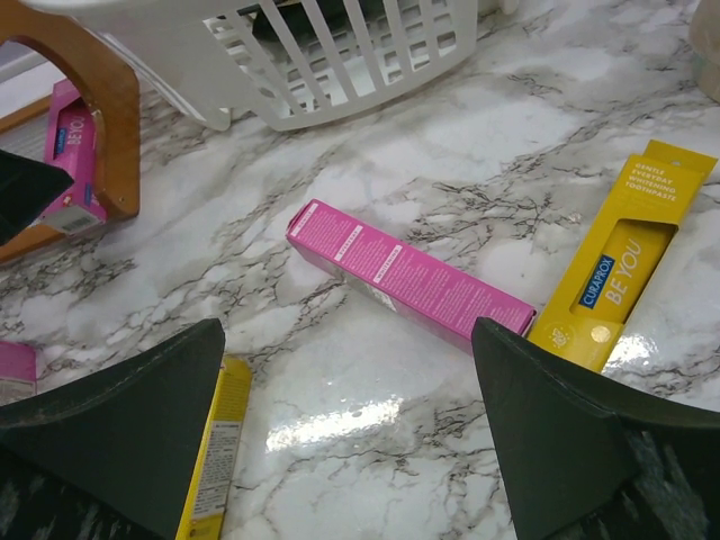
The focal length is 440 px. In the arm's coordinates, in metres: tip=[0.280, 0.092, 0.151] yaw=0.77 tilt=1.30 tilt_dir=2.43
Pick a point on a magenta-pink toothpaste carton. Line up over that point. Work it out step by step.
Magenta-pink toothpaste carton: at (18, 385)
Where the gripper would land: (423, 391)
Offset right in the image ≈ -0.316 m
Offset up in the image ≈ 0.018 m
Image right, in the arm's axes = (cos(yaw), sin(yaw)) = (cos(0.77), sin(0.77)) = (0.718, 0.696)
Image up, in the arm's axes = (-sin(yaw), cos(yaw)) = (-0.696, 0.718)
Move = offset right · image right + offset up · image up = -0.316 · (0.718, 0.696) + 0.018 · (-0.696, 0.718) = (-0.239, -0.207) m
New position = tip + move = (0.280, 0.092) + (-0.239, -0.207) = (0.041, -0.115) m
Length of the move = √((-0.239)² + (-0.207)²) = 0.316 m
Lined up before moving (within 0.02 m)? 0.316 ≥ 0.02, so no
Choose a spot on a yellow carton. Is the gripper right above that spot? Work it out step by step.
Yellow carton: at (581, 323)
Where the gripper would land: (423, 391)
Offset right in the image ≈ 0.089 m
Offset up in the image ≈ 0.023 m
Image right, in the arm's axes = (cos(yaw), sin(yaw)) = (cos(0.77), sin(0.77)) = (0.718, 0.696)
Image up, in the arm's axes = (-sin(yaw), cos(yaw)) = (-0.696, 0.718)
Move = offset right · image right + offset up · image up = 0.089 · (0.718, 0.696) + 0.023 · (-0.696, 0.718) = (0.048, 0.078) m
New position = tip + move = (0.280, 0.092) + (0.048, 0.078) = (0.328, 0.170) m
Length of the move = √(0.048² + 0.078²) = 0.092 m
Lined up (within 0.02 m)? 0.092 ≥ 0.02, so no
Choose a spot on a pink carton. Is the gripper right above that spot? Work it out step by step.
Pink carton: at (75, 210)
Where the gripper would land: (423, 391)
Offset right in the image ≈ -0.255 m
Offset up in the image ≈ 0.142 m
Image right, in the arm's axes = (cos(yaw), sin(yaw)) = (cos(0.77), sin(0.77)) = (0.718, 0.696)
Image up, in the arm's axes = (-sin(yaw), cos(yaw)) = (-0.696, 0.718)
Move = offset right · image right + offset up · image up = -0.255 · (0.718, 0.696) + 0.142 · (-0.696, 0.718) = (-0.282, -0.076) m
New position = tip + move = (0.280, 0.092) + (-0.282, -0.076) = (-0.002, 0.016) m
Length of the move = √((-0.282)² + (-0.076)²) = 0.292 m
Lined up (within 0.02 m)? 0.292 ≥ 0.02, so no
